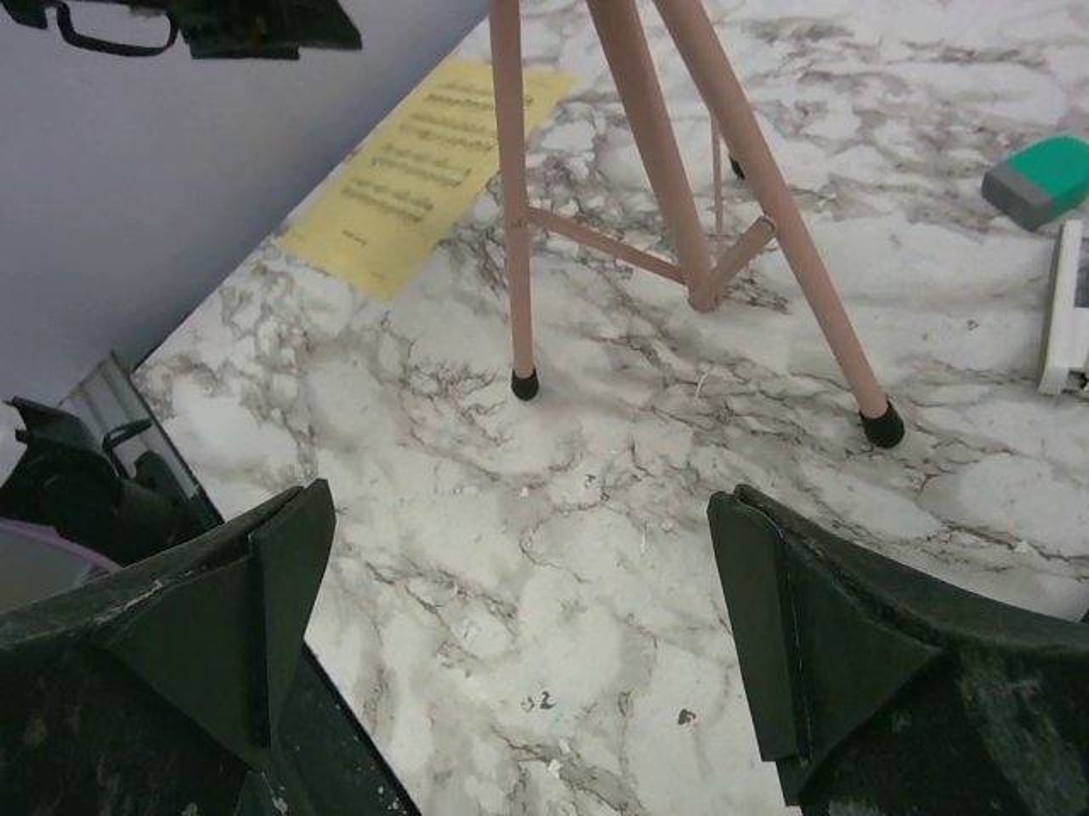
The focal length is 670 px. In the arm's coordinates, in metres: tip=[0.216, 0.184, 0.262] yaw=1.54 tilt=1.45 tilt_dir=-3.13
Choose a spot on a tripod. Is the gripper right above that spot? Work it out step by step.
Tripod: at (712, 85)
Where the gripper would land: (718, 691)
Offset right in the image ~ 0.062 m
Offset up in the image ~ 0.178 m
Image right, in the arm's axes = (cos(yaw), sin(yaw)) = (cos(1.54), sin(1.54)) = (0.031, 1.000)
Image up, in the arm's axes = (-sin(yaw), cos(yaw)) = (-1.000, 0.031)
Move = offset right * image right + offset up * image up = 0.062 * (0.031, 1.000) + 0.178 * (-1.000, 0.031) = (-0.176, 0.068) m
New position = tip + move = (0.216, 0.184) + (-0.176, 0.068) = (0.040, 0.252) m
Length of the move = sqrt((-0.176)**2 + 0.068**2) = 0.189 m
Lined up (within 0.02 m)? 0.189 >= 0.02, so no
